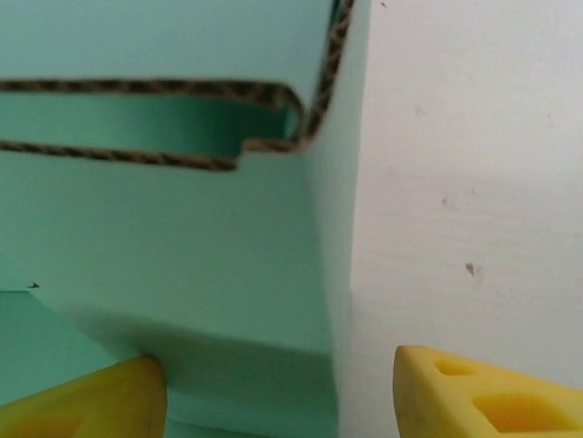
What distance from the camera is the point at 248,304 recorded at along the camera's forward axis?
6.5 centimetres

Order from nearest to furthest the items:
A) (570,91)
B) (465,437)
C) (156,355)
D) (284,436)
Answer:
(465,437)
(156,355)
(284,436)
(570,91)

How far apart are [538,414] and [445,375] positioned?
0.047 feet

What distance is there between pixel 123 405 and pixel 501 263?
0.102 metres

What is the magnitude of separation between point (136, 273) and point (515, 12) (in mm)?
148

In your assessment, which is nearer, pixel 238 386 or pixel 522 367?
pixel 238 386

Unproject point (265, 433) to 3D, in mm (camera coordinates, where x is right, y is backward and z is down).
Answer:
(-7, -122, 55)

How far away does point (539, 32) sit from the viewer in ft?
0.484

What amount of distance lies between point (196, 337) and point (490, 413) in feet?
0.156

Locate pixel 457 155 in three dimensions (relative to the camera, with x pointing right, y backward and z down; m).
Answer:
(0.049, -0.139, -0.019)

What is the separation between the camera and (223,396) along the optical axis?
0.333 feet

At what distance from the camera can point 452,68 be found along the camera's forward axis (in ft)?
0.483

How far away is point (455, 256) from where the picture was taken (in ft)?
0.431

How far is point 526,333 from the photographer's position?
124mm

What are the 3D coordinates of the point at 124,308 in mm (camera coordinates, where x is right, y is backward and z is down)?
(-26, -72, 14)

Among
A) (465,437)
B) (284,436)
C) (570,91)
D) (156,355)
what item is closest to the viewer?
(465,437)

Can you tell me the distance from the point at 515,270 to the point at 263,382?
78 mm

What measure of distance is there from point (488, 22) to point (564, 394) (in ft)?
0.398

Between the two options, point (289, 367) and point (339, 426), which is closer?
point (289, 367)

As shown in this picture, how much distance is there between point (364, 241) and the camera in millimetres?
135

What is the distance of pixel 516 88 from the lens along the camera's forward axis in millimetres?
143

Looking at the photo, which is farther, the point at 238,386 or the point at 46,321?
the point at 46,321

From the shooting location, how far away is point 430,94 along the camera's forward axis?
0.478 ft
